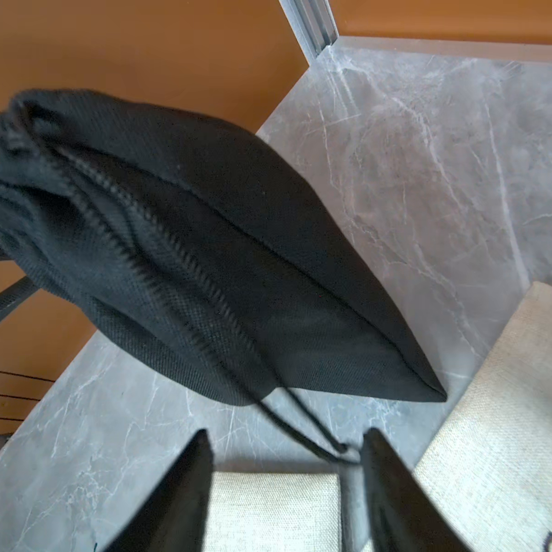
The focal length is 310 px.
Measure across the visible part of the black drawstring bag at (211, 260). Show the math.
Actual size ≈ 20.3 cm
Edge pixels: (9, 106), (394, 399)
Size in pixels = √((394 - 9)² + (399 - 106)²) = 484 px
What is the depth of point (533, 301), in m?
0.18
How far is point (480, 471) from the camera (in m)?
0.16
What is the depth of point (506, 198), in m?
0.22
